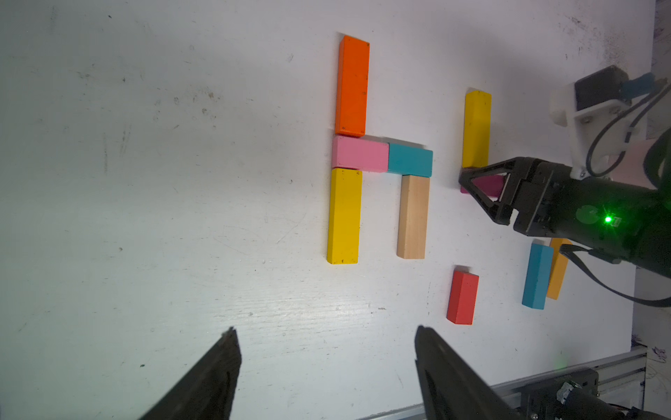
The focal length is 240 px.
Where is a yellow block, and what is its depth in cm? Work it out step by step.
Location: (346, 178)
Edge pixels: (342, 263), (347, 169)
Size in the image = √((347 - 342)² + (263 - 169)²) = 94 px
Real size ≈ 8.9 cm
Depth = focal length × real size / size in the image = 240 × 8.9 / 94 = 22.7 cm
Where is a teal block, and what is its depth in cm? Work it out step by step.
Location: (411, 161)
Edge pixels: (409, 174), (411, 147)
Size in the image = √((411 - 409)² + (174 - 147)²) = 27 px
Real size ≈ 2.8 cm
Depth = focal length × real size / size in the image = 240 × 2.8 / 27 = 24.9 cm
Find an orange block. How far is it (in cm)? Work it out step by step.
Location: (355, 48)
Edge pixels: (337, 85), (366, 87)
Size in the image = √((366 - 337)² + (87 - 85)²) = 29 px
Real size ≈ 3.0 cm
Depth = focal length × real size / size in the image = 240 × 3.0 / 29 = 24.8 cm
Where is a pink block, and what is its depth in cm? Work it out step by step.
Location: (357, 153)
Edge pixels: (332, 151), (388, 157)
Size in the image = √((388 - 332)² + (157 - 151)²) = 56 px
Real size ≈ 6.0 cm
Depth = focal length × real size / size in the image = 240 × 6.0 / 56 = 25.7 cm
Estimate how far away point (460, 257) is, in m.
0.308
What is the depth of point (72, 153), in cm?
17.3
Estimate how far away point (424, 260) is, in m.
0.287
